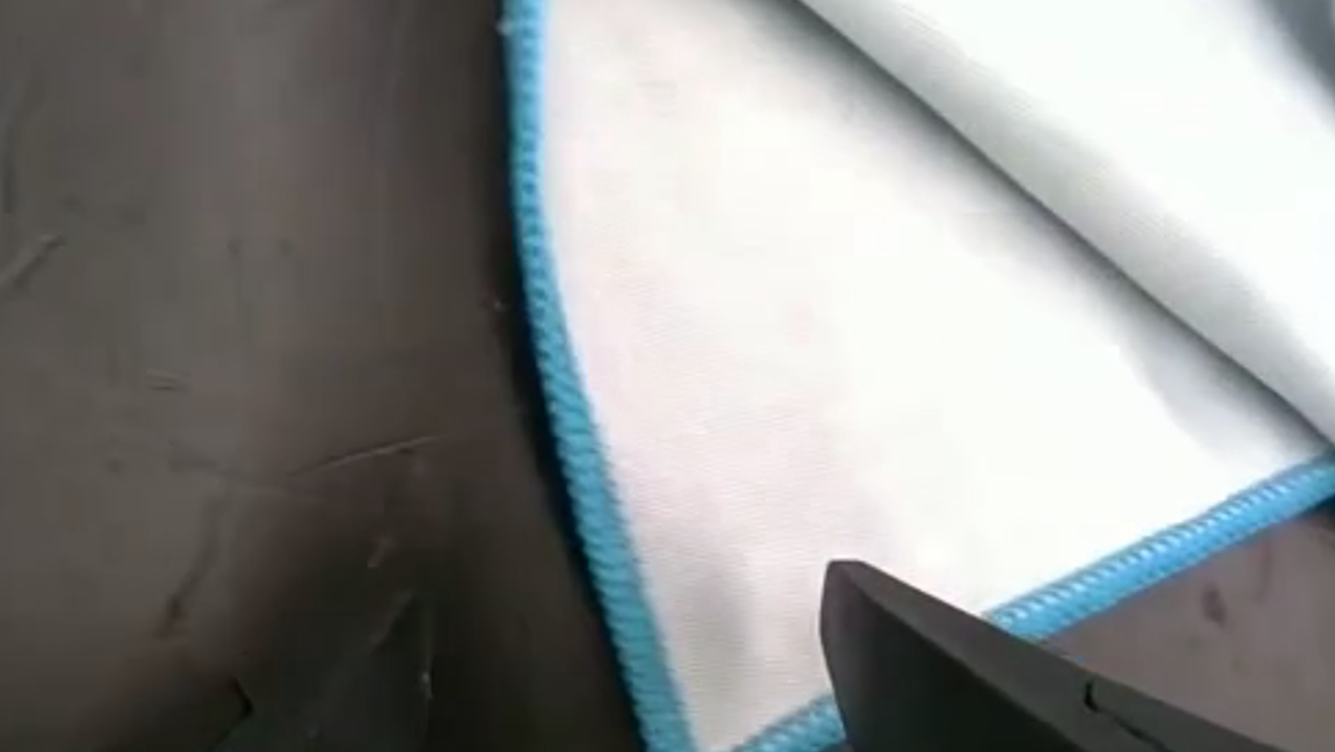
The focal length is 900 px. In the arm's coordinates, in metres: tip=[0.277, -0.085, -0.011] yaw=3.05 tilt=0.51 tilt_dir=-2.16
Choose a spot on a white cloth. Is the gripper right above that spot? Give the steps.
White cloth: at (866, 377)
Going straight down, the gripper lands at: (634, 610)
Gap right in the picture ≈ 0.032 m
Gap up in the picture ≈ 0.029 m
Picture right, in the arm's axes = (cos(yaw), sin(yaw)) = (cos(3.05), sin(3.05)) = (-0.996, 0.091)
Picture up, in the arm's axes = (-sin(yaw), cos(yaw)) = (-0.091, -0.996)
Move = gap right · picture right + gap up · picture up = 0.032 · (-0.996, 0.091) + 0.029 · (-0.091, -0.996) = (-0.035, -0.026) m
Target = tip + move = (0.277, -0.085) + (-0.035, -0.026) = (0.242, -0.111) m
Distance to move = √((-0.035)² + (-0.026)²) = 0.044 m
Lined up (within 0.02 m)? 0.044 ≥ 0.02, so no
